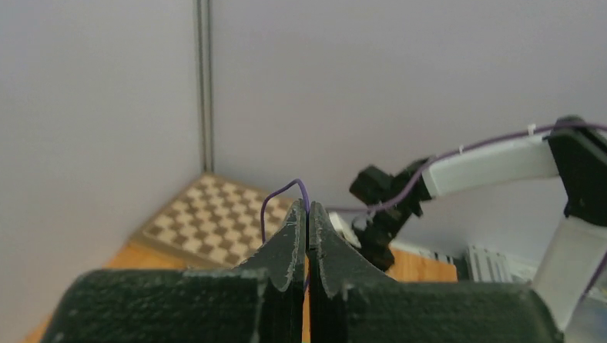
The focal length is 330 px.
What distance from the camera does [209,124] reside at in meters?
0.876

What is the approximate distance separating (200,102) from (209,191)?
0.224 meters

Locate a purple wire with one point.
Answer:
[299,182]

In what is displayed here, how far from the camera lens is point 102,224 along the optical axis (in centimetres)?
63.0

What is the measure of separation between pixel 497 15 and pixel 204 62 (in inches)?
24.15

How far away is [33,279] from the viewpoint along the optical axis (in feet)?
1.710

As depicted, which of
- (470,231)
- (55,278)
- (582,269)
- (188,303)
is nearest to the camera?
(188,303)

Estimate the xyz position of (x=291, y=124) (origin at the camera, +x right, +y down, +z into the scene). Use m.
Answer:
(-0.029, -0.116, 0.814)

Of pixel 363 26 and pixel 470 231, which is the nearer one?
pixel 363 26

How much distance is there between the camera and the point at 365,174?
594 mm

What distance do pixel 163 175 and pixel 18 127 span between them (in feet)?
1.126

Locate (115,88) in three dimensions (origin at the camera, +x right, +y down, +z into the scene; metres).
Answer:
(-0.324, -0.144, 0.575)

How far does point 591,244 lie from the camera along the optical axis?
40.0cm

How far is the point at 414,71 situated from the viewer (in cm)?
67.0

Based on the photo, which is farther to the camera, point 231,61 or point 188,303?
point 231,61

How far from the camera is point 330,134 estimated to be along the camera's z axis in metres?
0.797

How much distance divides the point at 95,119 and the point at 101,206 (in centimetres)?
16.4

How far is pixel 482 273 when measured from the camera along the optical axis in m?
0.764
